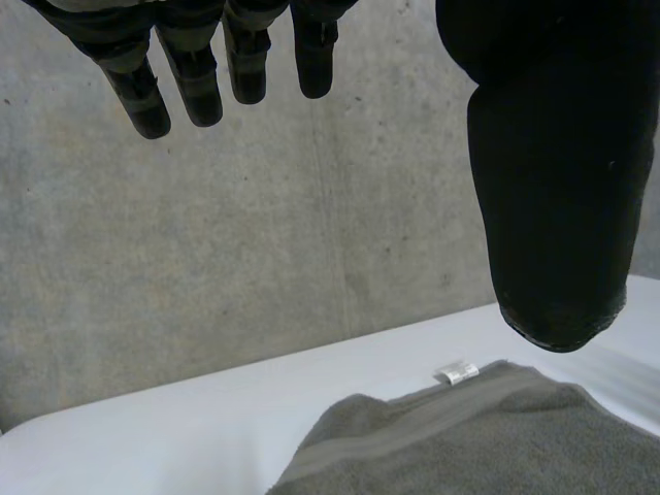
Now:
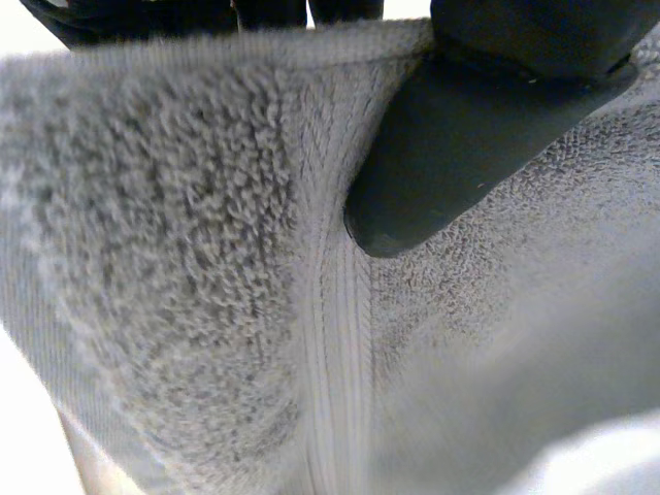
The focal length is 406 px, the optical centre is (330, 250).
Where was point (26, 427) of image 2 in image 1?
out of view
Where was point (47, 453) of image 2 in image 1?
out of view
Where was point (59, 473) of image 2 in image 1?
out of view
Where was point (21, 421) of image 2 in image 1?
out of view
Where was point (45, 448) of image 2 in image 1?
out of view
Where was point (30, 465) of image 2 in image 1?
out of view
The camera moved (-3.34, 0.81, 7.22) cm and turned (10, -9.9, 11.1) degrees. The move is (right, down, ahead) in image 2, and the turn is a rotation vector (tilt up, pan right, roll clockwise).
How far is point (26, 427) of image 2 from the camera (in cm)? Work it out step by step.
Match in image 1: out of view, so can't triangulate
Depth ≈ 49.5 cm
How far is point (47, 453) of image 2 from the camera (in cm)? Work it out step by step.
Match in image 1: out of view, so can't triangulate
Depth ≈ 51.3 cm
